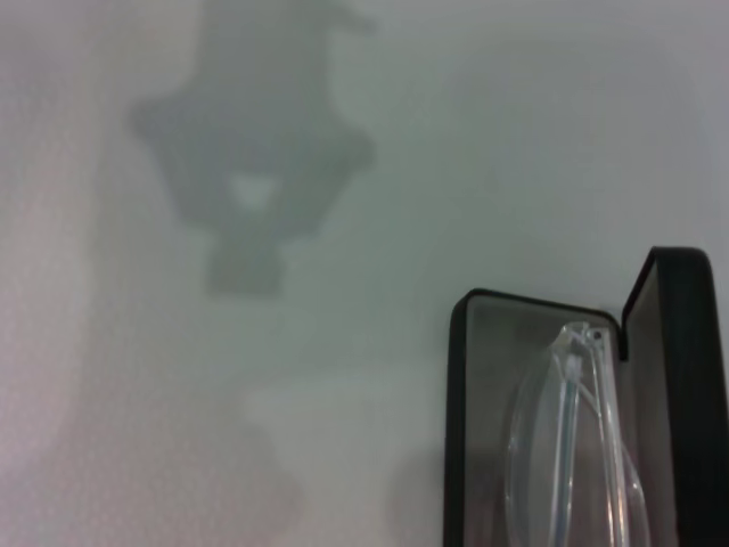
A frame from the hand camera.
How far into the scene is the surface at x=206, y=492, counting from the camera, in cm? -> Maybe 22 centimeters.
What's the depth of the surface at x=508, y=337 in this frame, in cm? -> Somewhere near 26 centimeters.
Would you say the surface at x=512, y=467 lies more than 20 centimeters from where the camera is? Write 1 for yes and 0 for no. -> 1
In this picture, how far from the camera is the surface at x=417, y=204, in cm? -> About 28 centimeters from the camera.
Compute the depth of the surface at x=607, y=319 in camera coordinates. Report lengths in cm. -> I'd say 27 centimeters.
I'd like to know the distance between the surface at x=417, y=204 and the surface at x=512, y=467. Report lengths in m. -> Roughly 0.11 meters.
